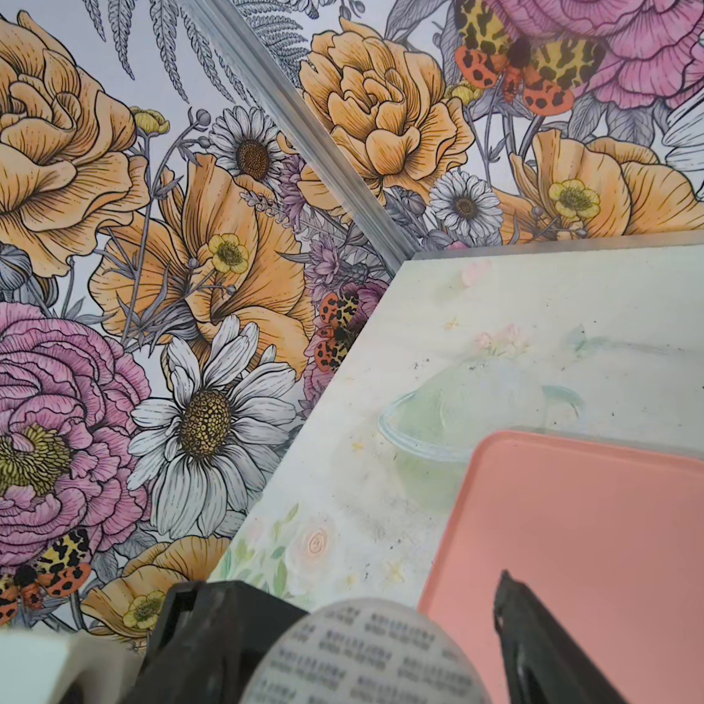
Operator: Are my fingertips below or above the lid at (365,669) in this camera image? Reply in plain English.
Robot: The fingertips appear above the lid at (365,669) in the camera image.
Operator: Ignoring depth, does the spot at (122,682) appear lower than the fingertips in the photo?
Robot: Yes.
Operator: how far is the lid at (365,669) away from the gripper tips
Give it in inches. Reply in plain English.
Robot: Measured at the fingertips, my distance to the lid at (365,669) is 0.6 inches.
